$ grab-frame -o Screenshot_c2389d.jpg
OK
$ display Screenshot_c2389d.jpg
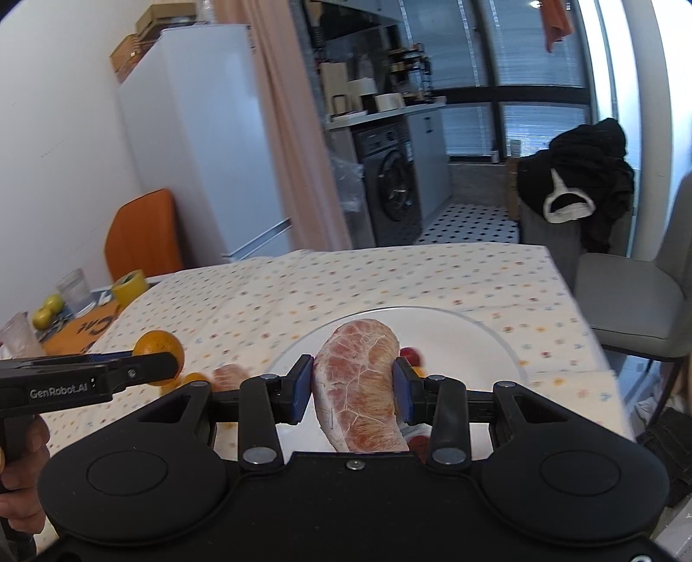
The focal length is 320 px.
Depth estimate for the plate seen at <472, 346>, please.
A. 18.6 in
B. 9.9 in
B
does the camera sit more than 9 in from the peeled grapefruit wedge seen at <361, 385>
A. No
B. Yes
A
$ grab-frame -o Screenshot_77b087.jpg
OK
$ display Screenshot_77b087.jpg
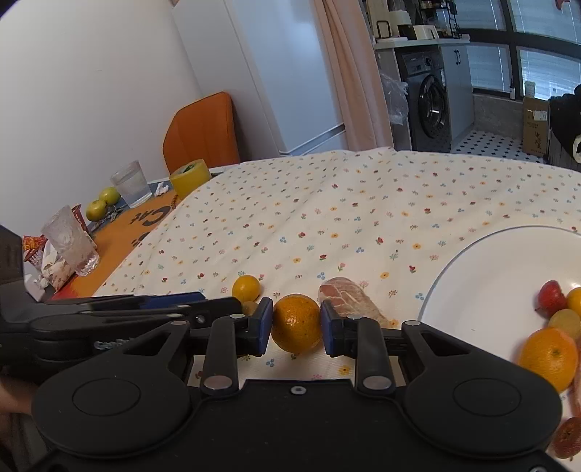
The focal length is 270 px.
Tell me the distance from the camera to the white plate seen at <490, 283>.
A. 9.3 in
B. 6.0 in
B
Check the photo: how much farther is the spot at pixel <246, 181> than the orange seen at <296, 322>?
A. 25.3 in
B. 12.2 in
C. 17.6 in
B
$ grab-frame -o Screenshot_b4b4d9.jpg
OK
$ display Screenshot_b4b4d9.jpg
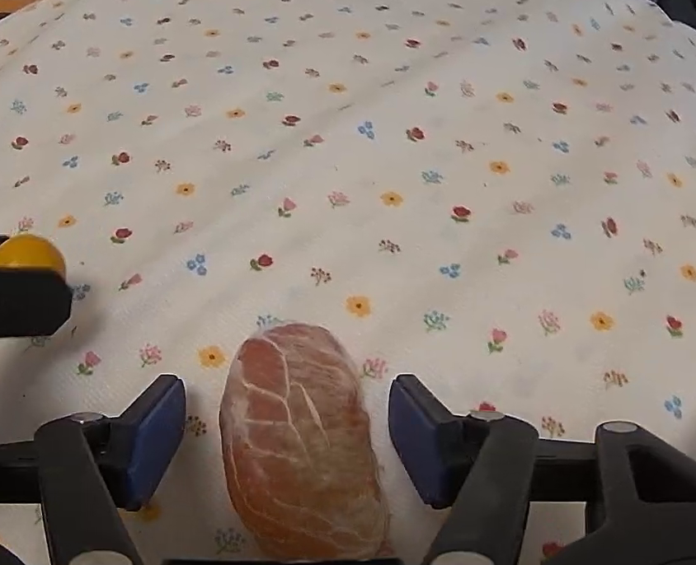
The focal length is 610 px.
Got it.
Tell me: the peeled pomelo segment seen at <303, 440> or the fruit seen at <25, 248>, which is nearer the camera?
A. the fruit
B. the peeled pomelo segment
B
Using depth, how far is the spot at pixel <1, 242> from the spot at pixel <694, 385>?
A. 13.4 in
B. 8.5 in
B
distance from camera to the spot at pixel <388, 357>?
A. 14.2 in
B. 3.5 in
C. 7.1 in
C
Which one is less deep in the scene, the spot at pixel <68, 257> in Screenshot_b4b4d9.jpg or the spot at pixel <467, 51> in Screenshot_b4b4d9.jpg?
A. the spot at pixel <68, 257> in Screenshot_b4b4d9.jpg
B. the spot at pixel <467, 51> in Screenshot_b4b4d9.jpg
A
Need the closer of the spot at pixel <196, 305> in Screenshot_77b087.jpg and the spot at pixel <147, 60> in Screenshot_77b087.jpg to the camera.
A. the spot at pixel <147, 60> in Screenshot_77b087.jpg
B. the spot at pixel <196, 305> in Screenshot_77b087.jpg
B
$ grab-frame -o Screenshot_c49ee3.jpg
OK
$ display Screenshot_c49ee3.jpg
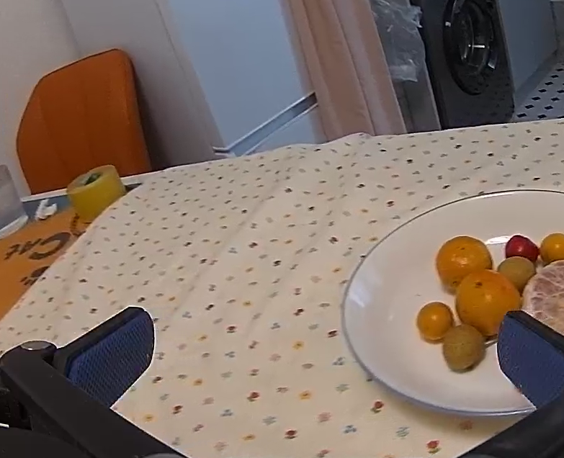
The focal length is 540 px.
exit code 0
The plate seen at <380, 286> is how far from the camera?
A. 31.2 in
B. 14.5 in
B
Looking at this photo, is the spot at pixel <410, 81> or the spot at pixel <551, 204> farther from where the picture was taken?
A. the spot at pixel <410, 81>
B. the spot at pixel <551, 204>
A
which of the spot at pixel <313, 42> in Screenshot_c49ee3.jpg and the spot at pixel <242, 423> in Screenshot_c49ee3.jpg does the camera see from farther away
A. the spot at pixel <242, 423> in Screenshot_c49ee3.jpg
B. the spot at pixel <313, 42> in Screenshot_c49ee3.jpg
B
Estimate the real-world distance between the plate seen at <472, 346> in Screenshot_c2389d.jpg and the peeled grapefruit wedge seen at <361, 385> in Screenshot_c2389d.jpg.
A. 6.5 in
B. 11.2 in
A
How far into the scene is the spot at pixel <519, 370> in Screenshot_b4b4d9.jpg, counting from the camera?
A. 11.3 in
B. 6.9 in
B
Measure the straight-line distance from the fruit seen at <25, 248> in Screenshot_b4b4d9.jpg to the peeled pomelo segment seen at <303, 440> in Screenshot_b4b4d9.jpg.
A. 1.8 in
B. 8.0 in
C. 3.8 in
C
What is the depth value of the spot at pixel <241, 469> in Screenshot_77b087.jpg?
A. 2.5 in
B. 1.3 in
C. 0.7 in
B
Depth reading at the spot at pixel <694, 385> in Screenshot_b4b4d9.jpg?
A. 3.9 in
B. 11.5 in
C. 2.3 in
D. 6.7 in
D
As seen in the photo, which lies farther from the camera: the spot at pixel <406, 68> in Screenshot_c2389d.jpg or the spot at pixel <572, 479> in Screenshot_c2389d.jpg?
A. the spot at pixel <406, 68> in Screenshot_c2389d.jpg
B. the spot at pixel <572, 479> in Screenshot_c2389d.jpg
A
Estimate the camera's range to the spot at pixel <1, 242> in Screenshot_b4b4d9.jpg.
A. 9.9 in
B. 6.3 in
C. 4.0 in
B
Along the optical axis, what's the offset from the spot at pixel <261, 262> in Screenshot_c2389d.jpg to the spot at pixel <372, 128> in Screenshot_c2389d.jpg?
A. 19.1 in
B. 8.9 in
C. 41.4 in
C
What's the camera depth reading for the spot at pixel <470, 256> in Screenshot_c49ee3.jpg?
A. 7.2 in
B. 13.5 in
B
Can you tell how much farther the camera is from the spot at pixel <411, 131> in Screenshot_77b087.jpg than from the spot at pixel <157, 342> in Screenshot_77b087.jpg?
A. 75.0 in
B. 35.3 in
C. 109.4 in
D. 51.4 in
D
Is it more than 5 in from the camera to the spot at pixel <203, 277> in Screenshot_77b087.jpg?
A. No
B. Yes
B
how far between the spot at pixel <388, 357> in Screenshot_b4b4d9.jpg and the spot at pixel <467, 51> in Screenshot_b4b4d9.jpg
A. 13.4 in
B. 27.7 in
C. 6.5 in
C
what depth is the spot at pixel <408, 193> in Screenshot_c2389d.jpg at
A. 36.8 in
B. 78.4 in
B
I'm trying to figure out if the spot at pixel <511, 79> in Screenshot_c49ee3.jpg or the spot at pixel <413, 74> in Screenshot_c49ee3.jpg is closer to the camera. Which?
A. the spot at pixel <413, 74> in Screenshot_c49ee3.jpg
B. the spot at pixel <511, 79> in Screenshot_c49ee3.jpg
A
